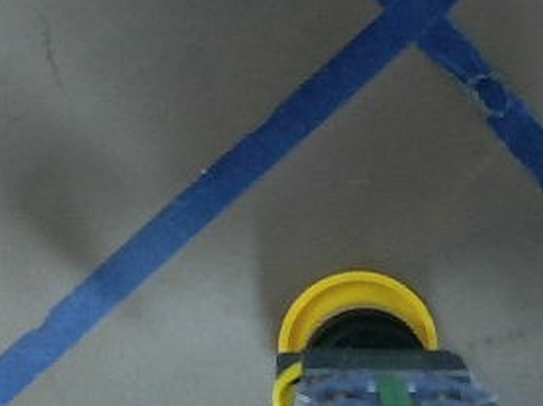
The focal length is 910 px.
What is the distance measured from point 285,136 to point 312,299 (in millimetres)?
40

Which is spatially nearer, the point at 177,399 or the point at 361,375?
the point at 361,375

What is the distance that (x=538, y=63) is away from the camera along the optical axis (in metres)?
0.215

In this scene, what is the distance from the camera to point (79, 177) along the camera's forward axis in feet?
0.715

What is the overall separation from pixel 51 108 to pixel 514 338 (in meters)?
0.127

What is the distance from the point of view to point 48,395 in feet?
0.750

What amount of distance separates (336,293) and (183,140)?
5.2 centimetres

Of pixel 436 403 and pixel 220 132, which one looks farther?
pixel 220 132

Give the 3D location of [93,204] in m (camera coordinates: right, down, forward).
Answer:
(-0.043, 0.000, 0.219)

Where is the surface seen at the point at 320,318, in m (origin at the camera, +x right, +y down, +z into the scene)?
(0.012, 0.028, 0.219)

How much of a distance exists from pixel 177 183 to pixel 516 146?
3.24 inches

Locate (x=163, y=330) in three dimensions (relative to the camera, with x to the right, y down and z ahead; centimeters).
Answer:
(-2.7, 3.1, 22.6)

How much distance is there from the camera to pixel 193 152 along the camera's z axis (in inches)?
8.55

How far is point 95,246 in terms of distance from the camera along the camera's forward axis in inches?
8.72

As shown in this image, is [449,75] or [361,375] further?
[449,75]

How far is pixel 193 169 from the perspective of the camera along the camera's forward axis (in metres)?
0.218

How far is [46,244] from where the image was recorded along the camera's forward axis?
0.221m

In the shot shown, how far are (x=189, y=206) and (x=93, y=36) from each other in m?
0.046

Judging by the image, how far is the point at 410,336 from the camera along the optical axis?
0.205m

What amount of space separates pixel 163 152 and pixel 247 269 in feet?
0.116

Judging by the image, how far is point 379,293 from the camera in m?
0.221
